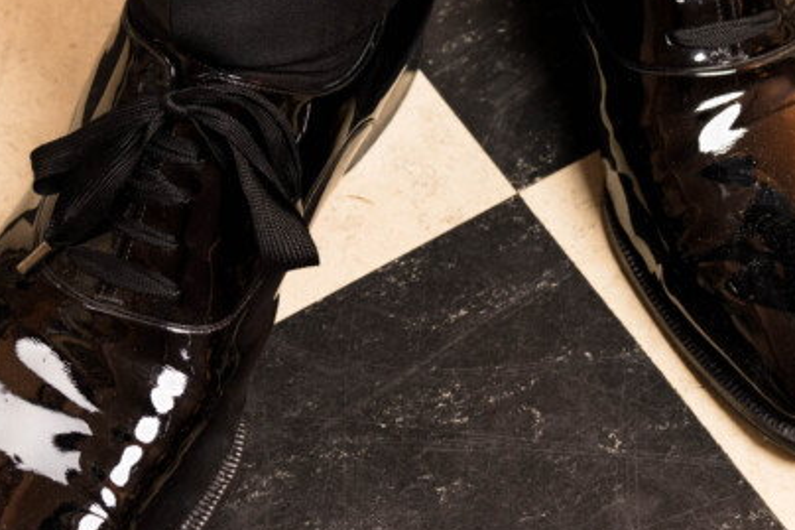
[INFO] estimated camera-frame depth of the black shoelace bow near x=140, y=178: 0.93 m
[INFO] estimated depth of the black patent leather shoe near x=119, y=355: 0.93 m
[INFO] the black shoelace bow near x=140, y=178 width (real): 0.08 m
